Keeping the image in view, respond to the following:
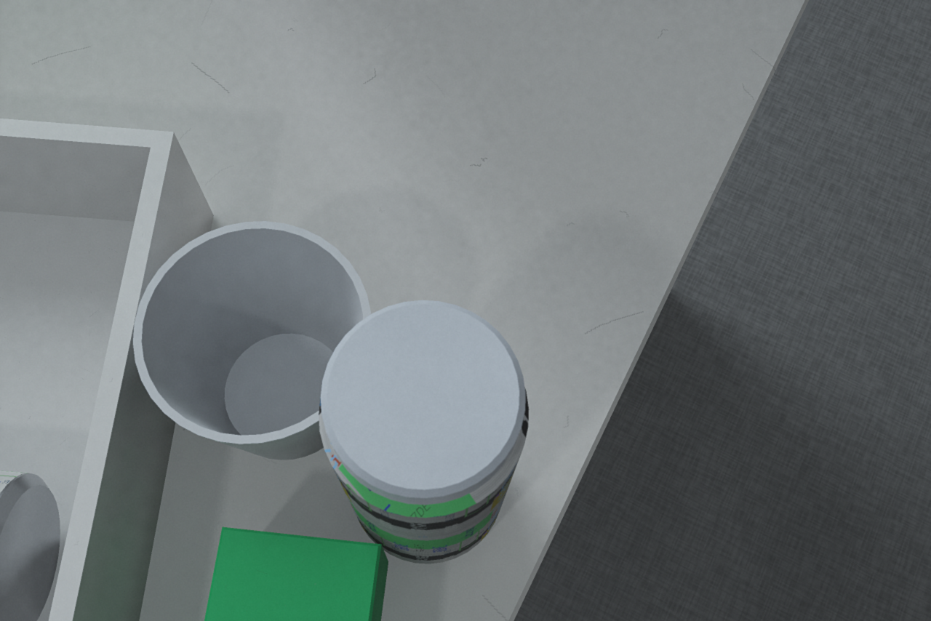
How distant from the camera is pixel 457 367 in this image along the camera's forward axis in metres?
0.281

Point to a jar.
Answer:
(424, 427)

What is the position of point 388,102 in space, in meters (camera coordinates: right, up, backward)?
(-0.039, 0.104, -0.485)

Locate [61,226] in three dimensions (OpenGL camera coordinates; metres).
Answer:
(-0.189, 0.039, -0.452)

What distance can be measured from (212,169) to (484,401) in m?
0.248

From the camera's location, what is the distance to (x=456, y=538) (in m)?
0.342

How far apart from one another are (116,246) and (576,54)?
0.807 feet

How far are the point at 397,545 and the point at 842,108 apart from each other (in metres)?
1.152

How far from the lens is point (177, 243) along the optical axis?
40.7 centimetres

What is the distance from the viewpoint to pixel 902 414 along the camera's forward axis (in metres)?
1.162

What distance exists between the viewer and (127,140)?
388 mm

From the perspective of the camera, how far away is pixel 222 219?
0.459 meters

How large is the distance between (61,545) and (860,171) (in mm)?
1150

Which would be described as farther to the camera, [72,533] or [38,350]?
[38,350]

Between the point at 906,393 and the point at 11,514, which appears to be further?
the point at 906,393

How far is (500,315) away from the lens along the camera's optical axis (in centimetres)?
44.6

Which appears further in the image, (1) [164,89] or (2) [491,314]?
(1) [164,89]

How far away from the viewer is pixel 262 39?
0.496 m
